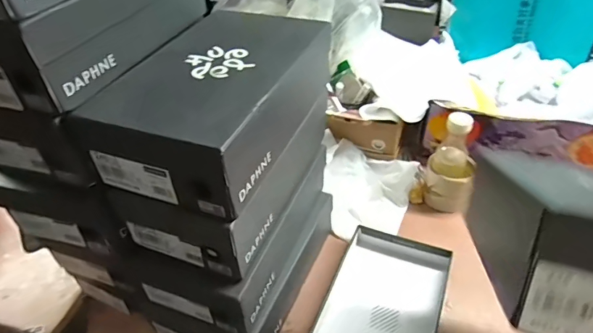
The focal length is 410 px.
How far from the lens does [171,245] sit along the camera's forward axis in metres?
0.48

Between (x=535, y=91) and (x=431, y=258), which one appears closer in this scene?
(x=431, y=258)

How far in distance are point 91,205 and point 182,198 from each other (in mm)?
133

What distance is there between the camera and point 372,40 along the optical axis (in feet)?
3.11

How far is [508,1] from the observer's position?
0.89 m

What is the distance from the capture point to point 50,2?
1.198 ft

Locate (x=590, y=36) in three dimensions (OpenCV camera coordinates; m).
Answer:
(0.640, -0.283, 0.891)

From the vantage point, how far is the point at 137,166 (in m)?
0.42

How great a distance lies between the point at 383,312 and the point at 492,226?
22.0 cm

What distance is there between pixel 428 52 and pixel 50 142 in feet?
2.65

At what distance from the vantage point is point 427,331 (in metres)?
0.60

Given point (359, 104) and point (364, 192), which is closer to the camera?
point (364, 192)

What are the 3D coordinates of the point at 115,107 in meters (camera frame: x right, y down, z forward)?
(-0.180, -0.059, 0.408)

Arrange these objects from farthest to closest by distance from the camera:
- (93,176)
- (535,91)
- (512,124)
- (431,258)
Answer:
(535,91)
(512,124)
(431,258)
(93,176)

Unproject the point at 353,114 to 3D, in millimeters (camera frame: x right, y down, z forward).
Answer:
(108, -100, 780)

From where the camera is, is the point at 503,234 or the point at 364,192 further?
the point at 364,192

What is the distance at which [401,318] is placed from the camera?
0.62 meters

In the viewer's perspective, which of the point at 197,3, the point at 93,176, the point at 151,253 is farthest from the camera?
the point at 197,3

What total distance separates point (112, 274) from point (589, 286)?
536 millimetres

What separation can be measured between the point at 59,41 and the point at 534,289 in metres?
0.44

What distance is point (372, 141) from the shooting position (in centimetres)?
85.4

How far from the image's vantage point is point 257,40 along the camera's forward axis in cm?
50.8

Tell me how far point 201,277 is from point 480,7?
33.16 inches
